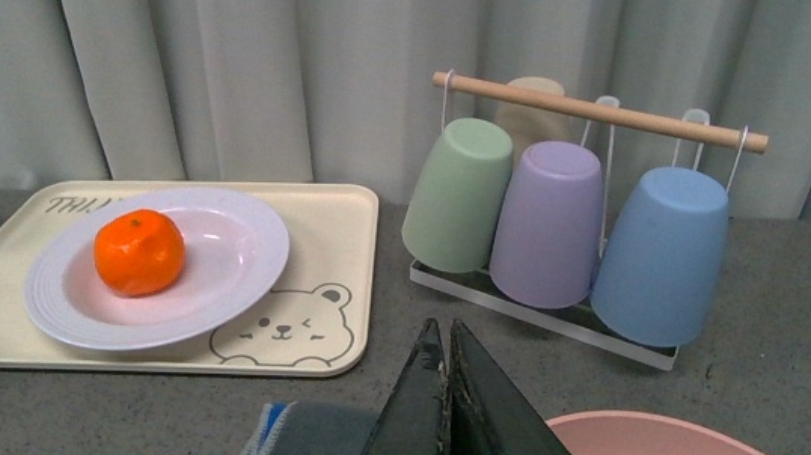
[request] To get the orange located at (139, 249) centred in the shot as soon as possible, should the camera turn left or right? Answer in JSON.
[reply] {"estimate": "left"}
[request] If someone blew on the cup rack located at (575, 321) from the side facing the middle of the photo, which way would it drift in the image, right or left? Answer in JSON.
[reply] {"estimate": "right"}
